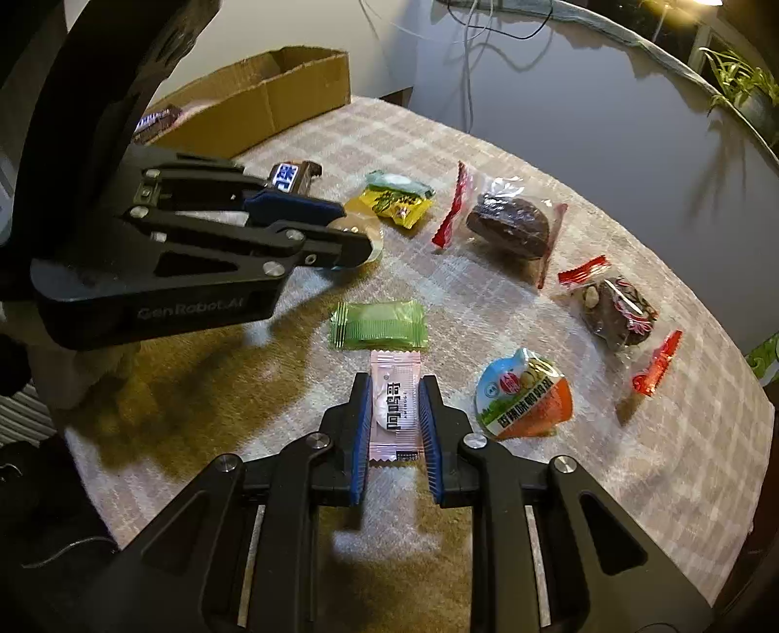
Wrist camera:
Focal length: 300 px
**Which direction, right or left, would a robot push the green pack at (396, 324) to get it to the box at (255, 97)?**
Left

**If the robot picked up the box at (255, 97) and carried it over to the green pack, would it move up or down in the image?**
Down

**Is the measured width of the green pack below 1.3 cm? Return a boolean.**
False

